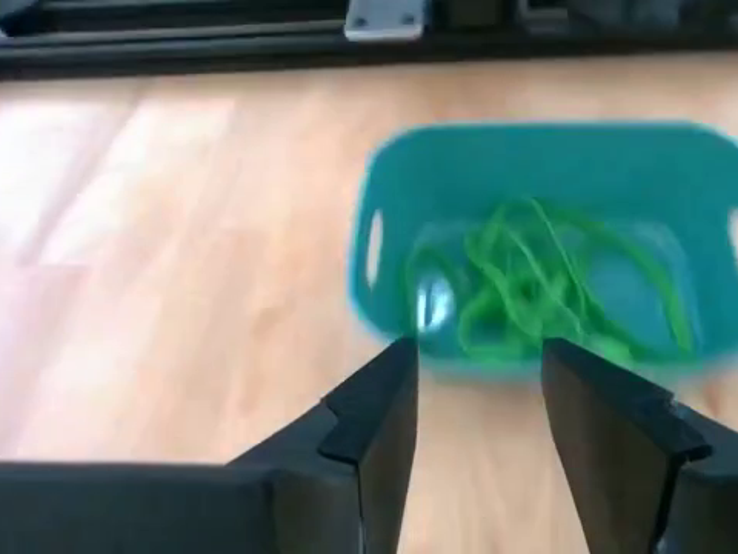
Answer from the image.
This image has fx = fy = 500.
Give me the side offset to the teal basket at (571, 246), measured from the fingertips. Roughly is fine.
right 5 cm
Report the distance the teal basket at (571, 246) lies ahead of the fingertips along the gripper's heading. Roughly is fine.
around 14 cm
